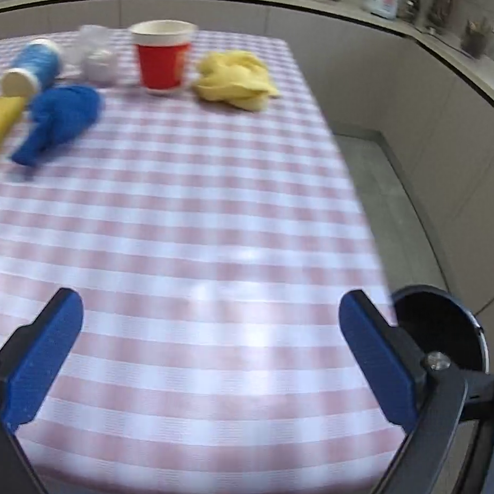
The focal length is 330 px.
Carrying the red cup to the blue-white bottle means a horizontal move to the left in the frame.
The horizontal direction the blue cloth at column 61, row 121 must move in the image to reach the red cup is right.
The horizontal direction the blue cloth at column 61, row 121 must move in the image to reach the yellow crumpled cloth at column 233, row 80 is right.
